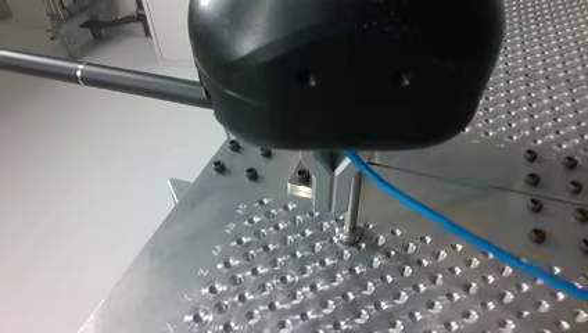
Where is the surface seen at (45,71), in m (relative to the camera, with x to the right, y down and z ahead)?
(-0.332, -0.141, 0.553)

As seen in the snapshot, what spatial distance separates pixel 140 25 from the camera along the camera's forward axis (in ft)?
6.747

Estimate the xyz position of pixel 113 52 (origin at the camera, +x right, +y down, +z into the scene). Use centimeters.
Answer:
(-86.5, -59.4, 197.1)

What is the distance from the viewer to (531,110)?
1.322 ft

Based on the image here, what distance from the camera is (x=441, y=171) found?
342 mm

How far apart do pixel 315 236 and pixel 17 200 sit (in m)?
1.372

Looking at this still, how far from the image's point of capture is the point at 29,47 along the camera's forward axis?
6.615 feet

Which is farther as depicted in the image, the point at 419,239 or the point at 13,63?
the point at 13,63

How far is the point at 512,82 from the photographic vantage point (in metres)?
0.441

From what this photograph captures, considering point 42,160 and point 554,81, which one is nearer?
point 554,81

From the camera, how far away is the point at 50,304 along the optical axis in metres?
1.070

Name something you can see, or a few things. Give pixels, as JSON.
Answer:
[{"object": "short post", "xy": [352, 201]}]

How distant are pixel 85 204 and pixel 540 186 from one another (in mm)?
1300

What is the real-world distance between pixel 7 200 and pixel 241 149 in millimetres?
1302

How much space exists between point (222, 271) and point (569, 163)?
0.935 ft

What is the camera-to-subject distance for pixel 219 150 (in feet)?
1.206

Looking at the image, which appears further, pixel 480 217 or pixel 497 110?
pixel 497 110

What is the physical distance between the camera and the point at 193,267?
0.910 feet
